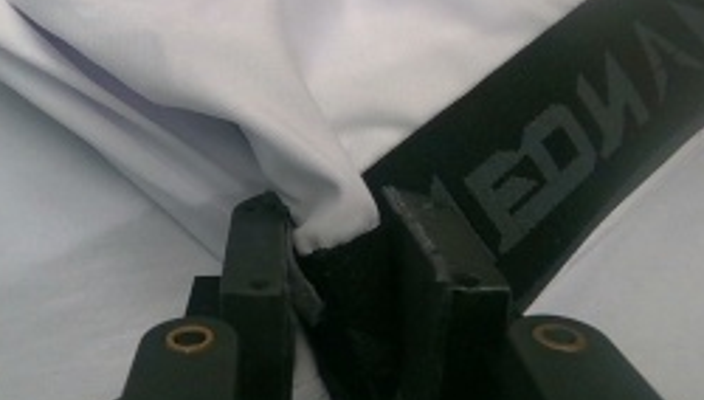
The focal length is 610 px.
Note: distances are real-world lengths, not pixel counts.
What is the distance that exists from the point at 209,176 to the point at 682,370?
0.108 meters

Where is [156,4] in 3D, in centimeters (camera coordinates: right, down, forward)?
(-3.2, -3.2, 9.9)

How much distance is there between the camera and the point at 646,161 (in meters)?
0.144

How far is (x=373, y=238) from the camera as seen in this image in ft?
0.310

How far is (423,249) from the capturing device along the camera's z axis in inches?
3.26

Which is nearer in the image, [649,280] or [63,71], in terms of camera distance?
[63,71]

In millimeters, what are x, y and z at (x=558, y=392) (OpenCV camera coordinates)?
(21, 20, 64)

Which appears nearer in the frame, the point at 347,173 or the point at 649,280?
the point at 347,173

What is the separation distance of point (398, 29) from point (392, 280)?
0.052 metres

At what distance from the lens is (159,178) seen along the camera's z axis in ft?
0.304

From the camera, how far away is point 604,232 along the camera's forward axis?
140mm

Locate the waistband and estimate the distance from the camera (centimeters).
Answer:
(635, 83), 14.2 centimeters

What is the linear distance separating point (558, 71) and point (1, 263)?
0.347ft

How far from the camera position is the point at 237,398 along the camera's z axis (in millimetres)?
61

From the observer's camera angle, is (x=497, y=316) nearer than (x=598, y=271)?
Yes

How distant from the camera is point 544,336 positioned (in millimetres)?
75

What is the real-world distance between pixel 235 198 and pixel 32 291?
38mm

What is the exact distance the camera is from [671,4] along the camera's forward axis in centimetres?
15.4
